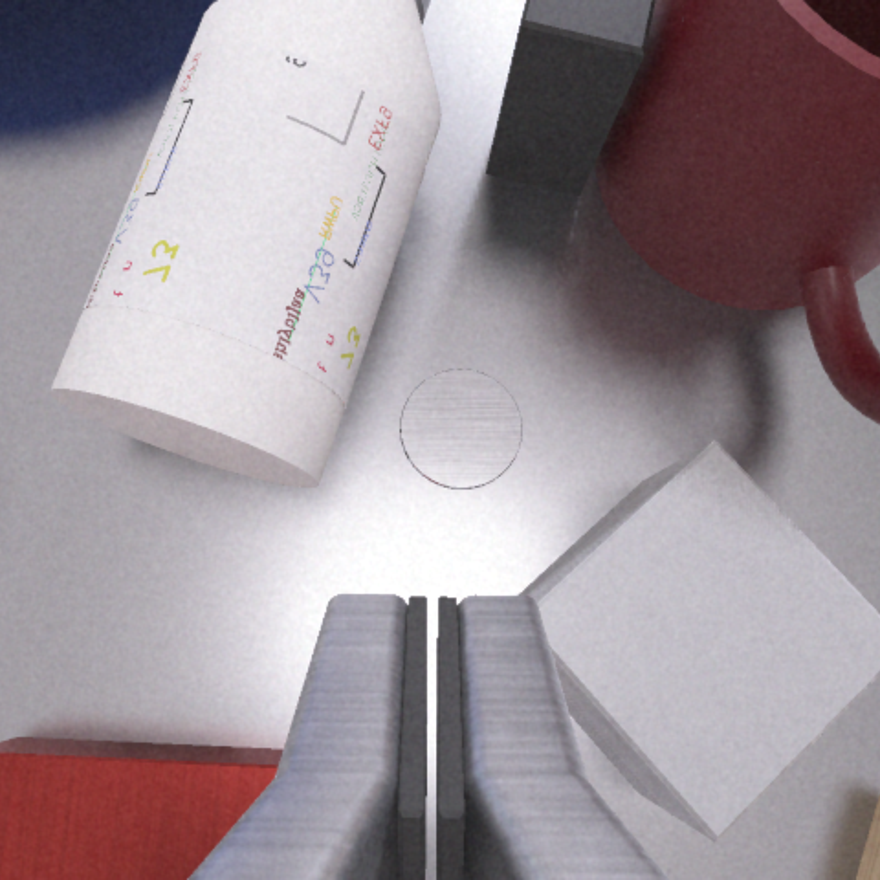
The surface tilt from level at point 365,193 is 48 deg.
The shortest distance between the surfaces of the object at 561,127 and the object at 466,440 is 4.6cm.
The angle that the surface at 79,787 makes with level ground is 0 deg.
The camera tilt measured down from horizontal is 78 deg.
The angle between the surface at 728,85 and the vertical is 0 deg.
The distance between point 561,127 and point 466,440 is 6.6cm.
